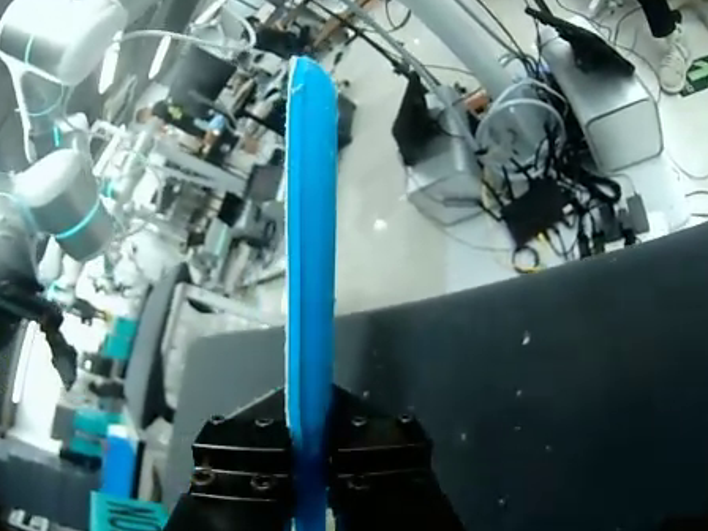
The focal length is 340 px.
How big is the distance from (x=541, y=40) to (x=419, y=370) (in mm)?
1023

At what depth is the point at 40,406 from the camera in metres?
2.58

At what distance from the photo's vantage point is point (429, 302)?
23.1 centimetres

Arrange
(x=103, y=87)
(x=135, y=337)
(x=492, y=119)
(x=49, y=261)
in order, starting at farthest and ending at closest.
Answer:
(x=103, y=87)
(x=135, y=337)
(x=49, y=261)
(x=492, y=119)

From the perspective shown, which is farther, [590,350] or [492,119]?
[492,119]

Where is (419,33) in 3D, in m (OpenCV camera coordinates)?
(0.510, -1.590, 1.884)

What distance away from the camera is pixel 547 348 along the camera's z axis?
6.04 inches

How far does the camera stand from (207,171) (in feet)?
6.36

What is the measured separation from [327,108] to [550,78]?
96.9cm

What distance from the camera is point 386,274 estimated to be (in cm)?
135.4

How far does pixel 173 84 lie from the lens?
1710mm

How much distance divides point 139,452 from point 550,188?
1736mm

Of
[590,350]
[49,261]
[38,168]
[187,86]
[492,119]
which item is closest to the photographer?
[590,350]

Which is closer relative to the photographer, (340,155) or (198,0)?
(340,155)

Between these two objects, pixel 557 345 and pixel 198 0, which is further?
pixel 198 0

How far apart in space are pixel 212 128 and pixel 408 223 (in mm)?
1693

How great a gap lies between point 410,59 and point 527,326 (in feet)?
2.01

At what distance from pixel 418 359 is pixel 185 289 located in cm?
123.4

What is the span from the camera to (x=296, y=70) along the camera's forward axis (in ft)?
0.23

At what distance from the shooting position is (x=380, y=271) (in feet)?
4.57

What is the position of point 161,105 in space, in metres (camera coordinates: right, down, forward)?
(-1.346, -1.182, 1.922)

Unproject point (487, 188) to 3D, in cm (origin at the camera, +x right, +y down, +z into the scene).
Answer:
(38.3, -21.5, 88.1)

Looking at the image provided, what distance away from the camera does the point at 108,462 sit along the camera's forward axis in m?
0.97
